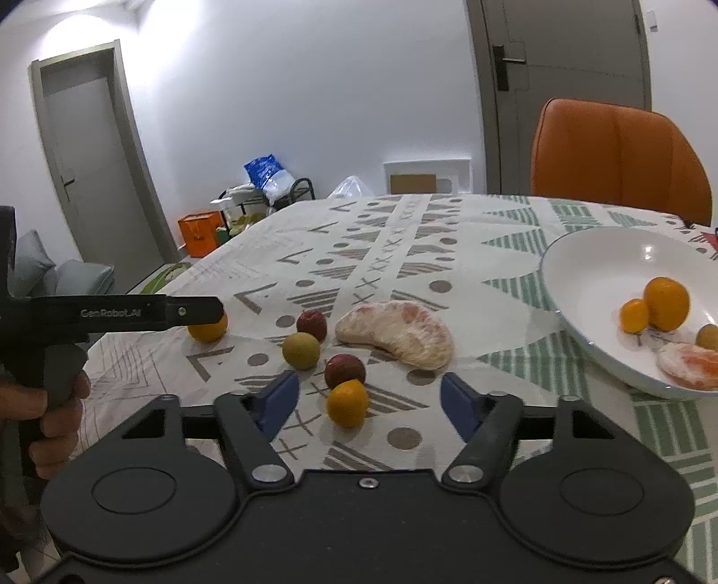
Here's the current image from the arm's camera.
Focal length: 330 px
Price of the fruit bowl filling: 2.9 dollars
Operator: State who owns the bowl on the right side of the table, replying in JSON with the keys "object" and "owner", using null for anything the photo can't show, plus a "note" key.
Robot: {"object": "bowl", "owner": null, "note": "The photo can't show who owns the bowl."}
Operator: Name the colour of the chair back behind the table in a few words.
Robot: Orange-brown
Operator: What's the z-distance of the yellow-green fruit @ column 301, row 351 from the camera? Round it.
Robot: 22 cm
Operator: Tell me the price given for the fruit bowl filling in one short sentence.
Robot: The fruit bowl filling is priced at 2.9 dollars.
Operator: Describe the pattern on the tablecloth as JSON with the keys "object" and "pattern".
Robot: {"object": "tablecloth", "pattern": "geometric, with striped triangles, dots and crosses"}
